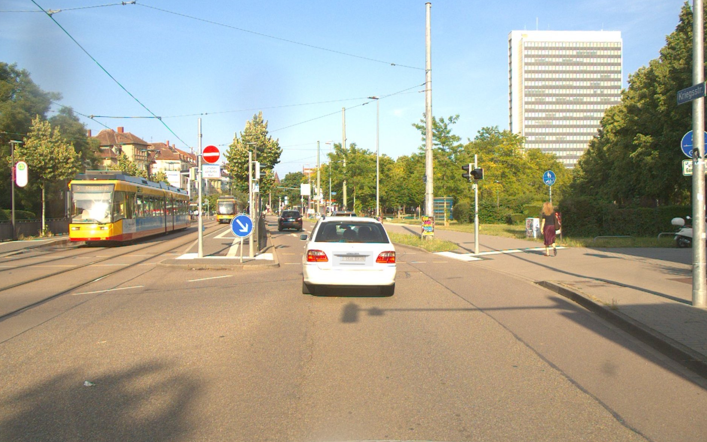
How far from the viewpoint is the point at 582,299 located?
1049 cm

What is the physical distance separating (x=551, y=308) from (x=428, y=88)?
21.4 m

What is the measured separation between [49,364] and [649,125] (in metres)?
38.3

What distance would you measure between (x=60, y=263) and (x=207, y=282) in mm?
7649

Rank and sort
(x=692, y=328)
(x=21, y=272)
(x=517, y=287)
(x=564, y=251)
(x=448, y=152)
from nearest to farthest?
(x=692, y=328), (x=517, y=287), (x=21, y=272), (x=564, y=251), (x=448, y=152)

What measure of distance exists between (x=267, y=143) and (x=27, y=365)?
28351 millimetres

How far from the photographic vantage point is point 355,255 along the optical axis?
1053 centimetres

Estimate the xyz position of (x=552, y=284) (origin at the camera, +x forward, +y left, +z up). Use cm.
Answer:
(1248, -412, -126)

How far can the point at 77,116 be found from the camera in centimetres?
5502

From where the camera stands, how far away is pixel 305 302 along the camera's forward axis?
406 inches

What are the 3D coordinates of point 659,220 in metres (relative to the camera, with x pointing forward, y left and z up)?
(29.14, -14.85, 0.02)

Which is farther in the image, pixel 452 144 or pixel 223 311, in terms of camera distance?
pixel 452 144

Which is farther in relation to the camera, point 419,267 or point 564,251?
point 564,251

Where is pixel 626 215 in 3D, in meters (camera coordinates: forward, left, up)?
(29.56, -13.45, 0.24)

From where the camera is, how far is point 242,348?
682cm

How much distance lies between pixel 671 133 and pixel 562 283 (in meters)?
24.1

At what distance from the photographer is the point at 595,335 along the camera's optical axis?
755cm

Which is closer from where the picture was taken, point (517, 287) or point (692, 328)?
point (692, 328)

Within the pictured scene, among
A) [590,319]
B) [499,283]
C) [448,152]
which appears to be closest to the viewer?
[590,319]

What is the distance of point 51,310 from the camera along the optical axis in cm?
951

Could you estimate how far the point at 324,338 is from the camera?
7311 mm

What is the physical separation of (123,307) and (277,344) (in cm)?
395

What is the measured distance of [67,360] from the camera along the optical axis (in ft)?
20.5
